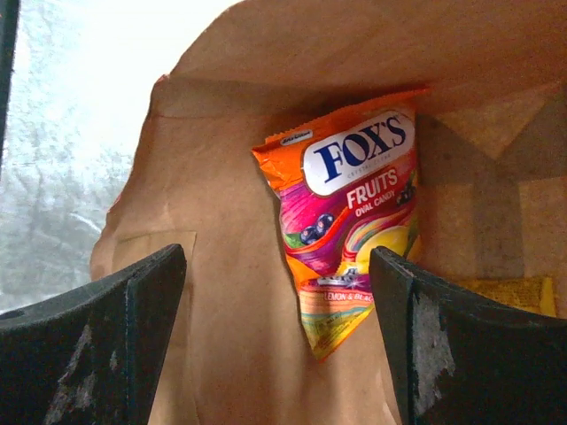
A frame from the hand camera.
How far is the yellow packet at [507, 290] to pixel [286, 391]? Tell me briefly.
roughly 7.3 inches
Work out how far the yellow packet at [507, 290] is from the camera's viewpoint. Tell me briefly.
Roughly 10.7 inches.
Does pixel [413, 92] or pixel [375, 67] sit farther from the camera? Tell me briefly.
Pixel [413, 92], I'd say.
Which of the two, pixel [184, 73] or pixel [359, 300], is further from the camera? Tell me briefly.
Pixel [359, 300], by depth.
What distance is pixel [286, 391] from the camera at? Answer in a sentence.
It's roughly 9.6 inches from the lens.
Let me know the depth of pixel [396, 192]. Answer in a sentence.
It's about 9.1 inches away.
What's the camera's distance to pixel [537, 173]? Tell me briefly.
10.4 inches from the camera.
